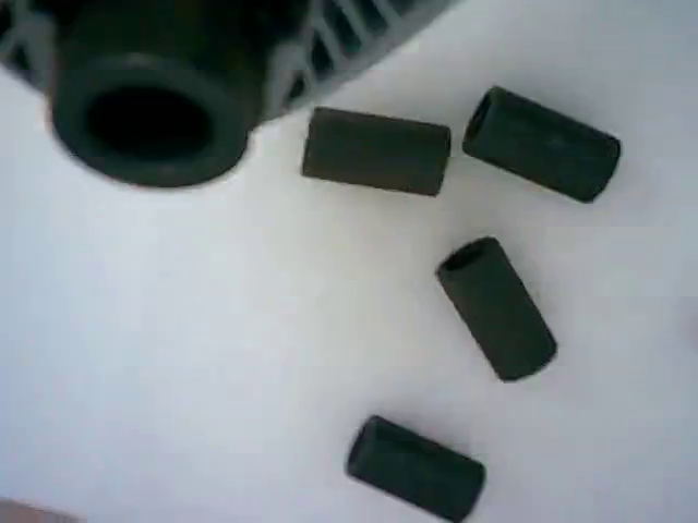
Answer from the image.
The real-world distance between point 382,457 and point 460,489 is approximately 0.039 m.
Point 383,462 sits 0.226 m from the camera.
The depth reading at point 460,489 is 0.227 m.
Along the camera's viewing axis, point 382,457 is 0.227 m out.
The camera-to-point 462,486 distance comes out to 0.227 m.
